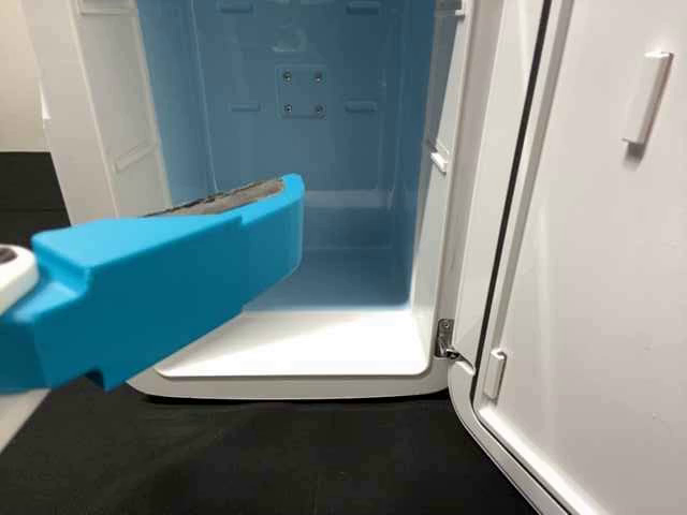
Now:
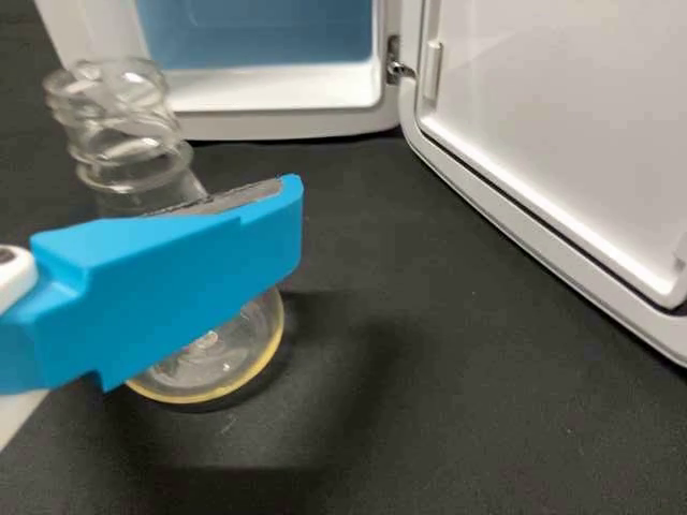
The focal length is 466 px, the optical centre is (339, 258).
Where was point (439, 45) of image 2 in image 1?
[503, 355]
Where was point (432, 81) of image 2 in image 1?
[493, 383]
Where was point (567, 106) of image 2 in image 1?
[675, 492]
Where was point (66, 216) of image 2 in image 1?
out of view
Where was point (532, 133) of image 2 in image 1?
[629, 493]
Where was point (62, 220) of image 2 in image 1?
out of view
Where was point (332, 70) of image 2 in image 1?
[368, 317]
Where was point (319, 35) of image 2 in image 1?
[347, 266]
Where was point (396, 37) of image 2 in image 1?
[450, 320]
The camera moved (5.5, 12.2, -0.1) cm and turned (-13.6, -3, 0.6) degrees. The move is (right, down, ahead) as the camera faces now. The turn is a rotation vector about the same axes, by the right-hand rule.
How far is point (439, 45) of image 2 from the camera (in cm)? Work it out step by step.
Match in image 1: (503, 355)
Lens distortion: small
Corrected for the turn = (503, 355) rotated by (13.6, 3, -0.6) degrees = (528, 242)
Parallax in y = 242 − 45 = 197 px
Pixels from centre = 242 − 258 = -16 px
Depth = (focal length × move down − pixels from centre × move ahead) ÷ parallax = (466 × 12.2 − (-16) × (-0.1)) ÷ 197 = (5685.2 − 1.6) ÷ 197 = 5683.6 ÷ 197 = 28.9 cm
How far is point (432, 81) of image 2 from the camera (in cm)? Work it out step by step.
Match in image 1: (493, 383)
Lens distortion: small
Corrected for the turn = (493, 383) rotated by (13.6, 3, -0.6) degrees = (516, 269)
Parallax in y = 269 − 81 = 188 px
Pixels from centre = 269 − 258 = 11 px
Depth = (focal length × move down − pixels from centre × move ahead) ÷ parallax = (466 × 12.2 − 11 × (-0.1)) ÷ 188 = (5685.2 − (-1.1)) ÷ 188 = 5686.3 ÷ 188 = 30.2 cm
